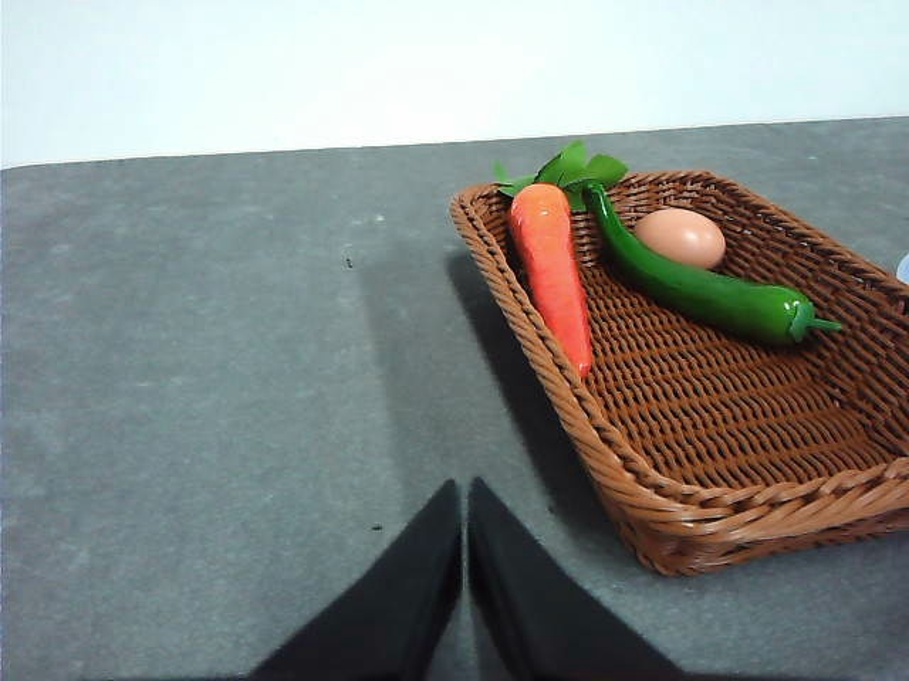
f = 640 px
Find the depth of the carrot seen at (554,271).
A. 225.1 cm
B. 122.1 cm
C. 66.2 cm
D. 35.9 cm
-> D
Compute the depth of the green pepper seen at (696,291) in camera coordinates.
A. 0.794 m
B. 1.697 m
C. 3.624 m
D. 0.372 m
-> D
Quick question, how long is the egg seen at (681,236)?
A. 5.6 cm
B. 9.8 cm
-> A
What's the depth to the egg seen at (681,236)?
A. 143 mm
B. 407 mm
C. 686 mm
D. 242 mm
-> B
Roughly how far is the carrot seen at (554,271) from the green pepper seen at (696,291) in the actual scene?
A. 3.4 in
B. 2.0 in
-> A
